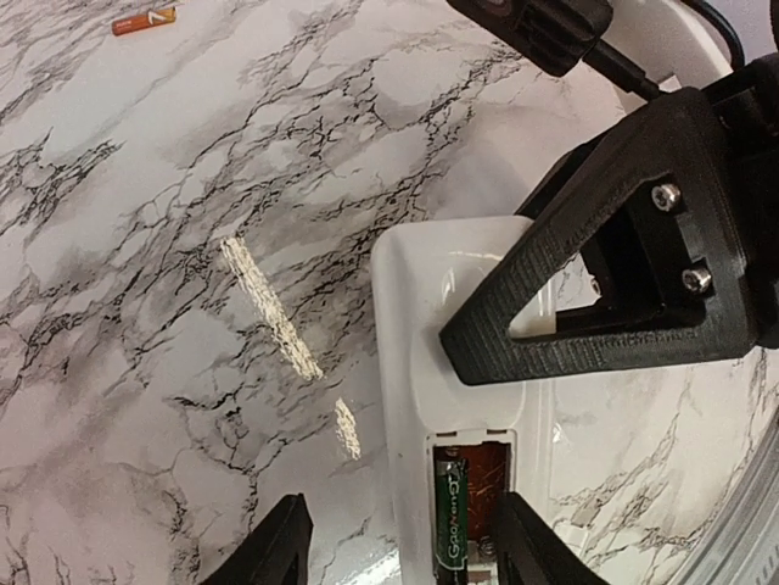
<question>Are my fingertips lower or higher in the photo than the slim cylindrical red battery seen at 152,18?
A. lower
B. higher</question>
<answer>A. lower</answer>
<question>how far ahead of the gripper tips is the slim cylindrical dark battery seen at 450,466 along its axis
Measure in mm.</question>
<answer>17 mm</answer>
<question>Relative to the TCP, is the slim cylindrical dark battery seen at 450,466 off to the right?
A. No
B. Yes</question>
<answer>B. Yes</answer>
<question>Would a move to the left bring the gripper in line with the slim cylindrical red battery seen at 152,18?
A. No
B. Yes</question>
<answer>B. Yes</answer>
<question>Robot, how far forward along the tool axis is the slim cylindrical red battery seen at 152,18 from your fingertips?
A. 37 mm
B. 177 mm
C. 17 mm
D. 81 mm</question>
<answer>B. 177 mm</answer>
